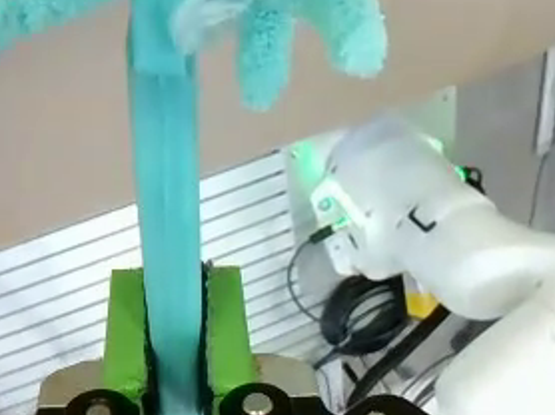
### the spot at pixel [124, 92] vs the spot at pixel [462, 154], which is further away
spot at pixel [462, 154]

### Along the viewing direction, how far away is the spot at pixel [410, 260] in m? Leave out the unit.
0.759

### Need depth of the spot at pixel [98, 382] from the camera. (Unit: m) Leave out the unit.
0.120

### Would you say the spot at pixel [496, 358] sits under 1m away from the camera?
yes

